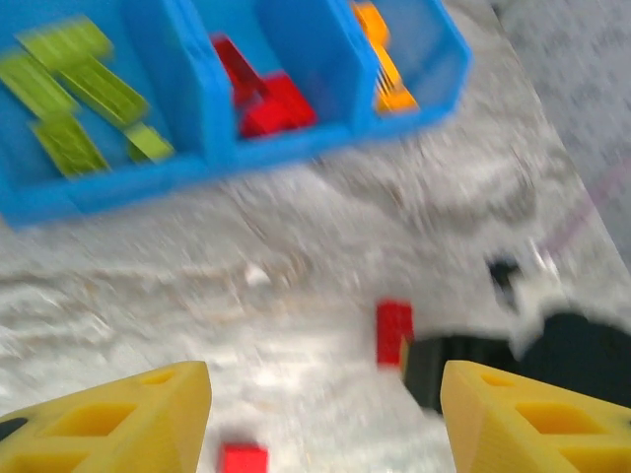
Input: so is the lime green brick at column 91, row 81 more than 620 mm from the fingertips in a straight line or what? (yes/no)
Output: no
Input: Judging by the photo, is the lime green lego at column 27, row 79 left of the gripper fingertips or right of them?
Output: left
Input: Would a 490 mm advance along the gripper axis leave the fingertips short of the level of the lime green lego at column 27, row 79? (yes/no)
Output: no
